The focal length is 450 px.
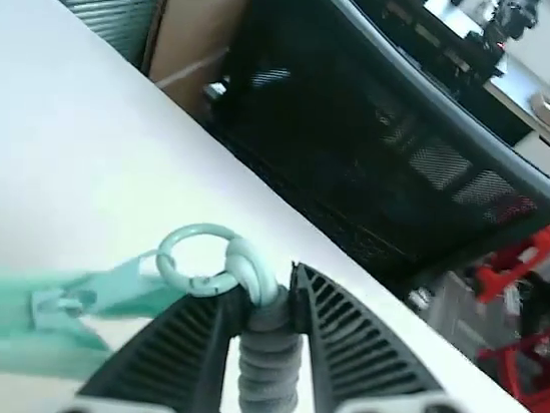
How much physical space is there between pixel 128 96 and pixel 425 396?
462 millimetres

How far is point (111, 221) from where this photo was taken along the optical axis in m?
0.380

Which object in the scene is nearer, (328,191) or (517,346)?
(328,191)

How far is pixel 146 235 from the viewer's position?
0.388 meters

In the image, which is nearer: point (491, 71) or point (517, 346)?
point (491, 71)

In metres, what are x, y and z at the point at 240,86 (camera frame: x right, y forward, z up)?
(-0.051, 0.683, 0.180)

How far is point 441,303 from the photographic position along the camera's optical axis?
5.789 ft

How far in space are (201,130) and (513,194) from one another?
346mm

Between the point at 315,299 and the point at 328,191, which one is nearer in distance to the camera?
the point at 315,299

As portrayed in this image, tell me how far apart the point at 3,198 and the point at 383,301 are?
36.4 centimetres

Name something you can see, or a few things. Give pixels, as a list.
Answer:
- ring (194,258)

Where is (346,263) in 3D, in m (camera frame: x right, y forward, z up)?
(0.078, 0.489, -0.062)

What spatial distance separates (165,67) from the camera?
1212mm

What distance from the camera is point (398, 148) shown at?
21.30 inches

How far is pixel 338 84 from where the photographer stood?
54.2cm

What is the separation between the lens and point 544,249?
1.737 meters

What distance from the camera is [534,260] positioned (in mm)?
1775

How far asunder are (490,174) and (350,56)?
0.653 ft
